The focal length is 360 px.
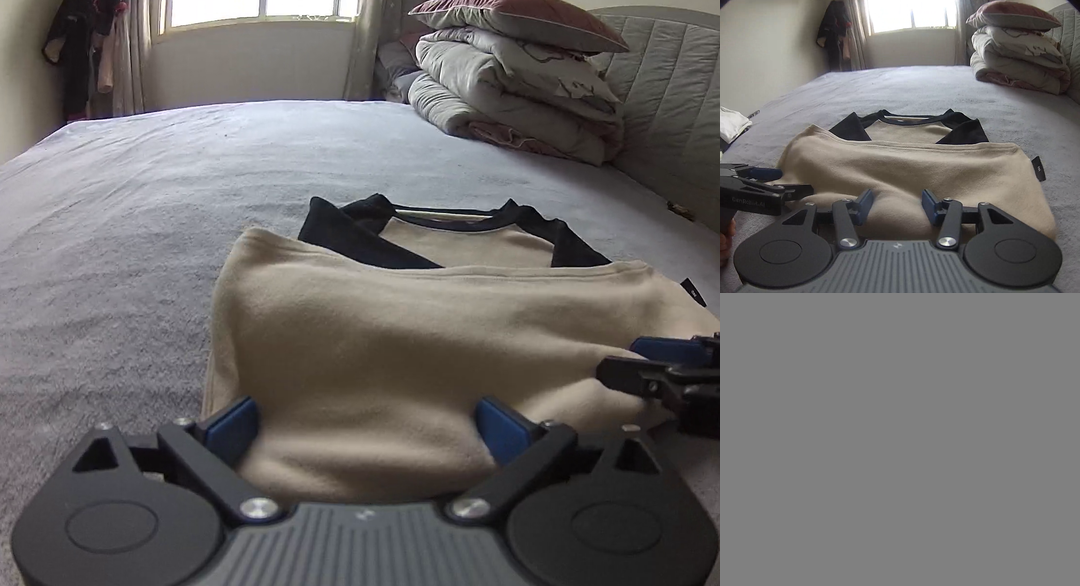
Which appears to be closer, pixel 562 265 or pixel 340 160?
pixel 562 265

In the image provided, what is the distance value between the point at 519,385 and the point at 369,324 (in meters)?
0.073

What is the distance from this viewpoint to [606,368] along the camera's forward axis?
149 mm

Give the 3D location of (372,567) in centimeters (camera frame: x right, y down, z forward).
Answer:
(0.2, 4.2, 4.4)

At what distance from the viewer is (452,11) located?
78.7 centimetres

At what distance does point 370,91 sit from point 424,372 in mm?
2369

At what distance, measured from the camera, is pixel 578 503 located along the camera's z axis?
0.051 meters

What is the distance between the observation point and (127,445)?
0.247ft

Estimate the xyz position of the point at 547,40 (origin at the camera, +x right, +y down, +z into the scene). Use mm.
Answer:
(446, -621, 632)

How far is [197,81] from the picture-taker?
193.9 cm

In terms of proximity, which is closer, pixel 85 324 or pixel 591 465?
pixel 591 465

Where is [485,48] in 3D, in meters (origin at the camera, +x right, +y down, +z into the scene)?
(0.307, -0.612, 0.712)

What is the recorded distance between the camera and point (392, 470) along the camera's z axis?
0.111m

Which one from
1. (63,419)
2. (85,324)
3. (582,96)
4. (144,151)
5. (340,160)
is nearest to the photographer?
(63,419)

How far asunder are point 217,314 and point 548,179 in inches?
24.48

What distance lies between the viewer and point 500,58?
0.653 meters

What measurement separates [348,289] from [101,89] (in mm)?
2461

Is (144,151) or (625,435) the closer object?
(625,435)

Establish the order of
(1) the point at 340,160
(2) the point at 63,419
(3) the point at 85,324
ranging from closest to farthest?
(2) the point at 63,419, (3) the point at 85,324, (1) the point at 340,160

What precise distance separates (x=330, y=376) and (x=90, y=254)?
0.264 metres

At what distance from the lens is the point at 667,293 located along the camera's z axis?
0.237m

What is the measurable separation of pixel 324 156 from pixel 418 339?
1.468ft

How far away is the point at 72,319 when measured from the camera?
18.7cm
